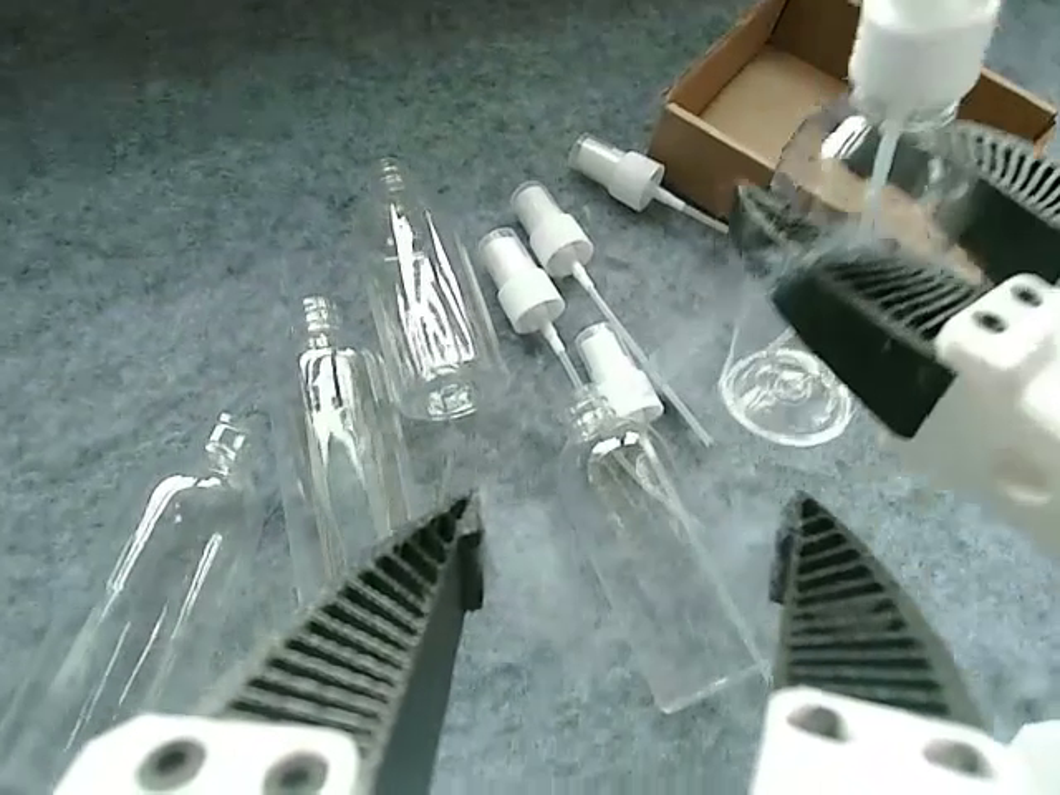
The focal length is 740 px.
How many centimetres is the bottle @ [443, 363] from the camera along each axis? The axes are x right, y down, z forward; give signed x, y, z.
=> [-3.4, -1.3, 29.5]
